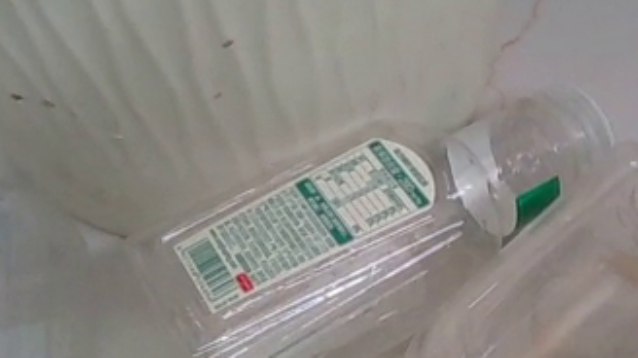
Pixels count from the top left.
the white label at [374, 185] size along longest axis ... 76 millimeters.
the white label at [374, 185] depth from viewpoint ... 227 millimeters.
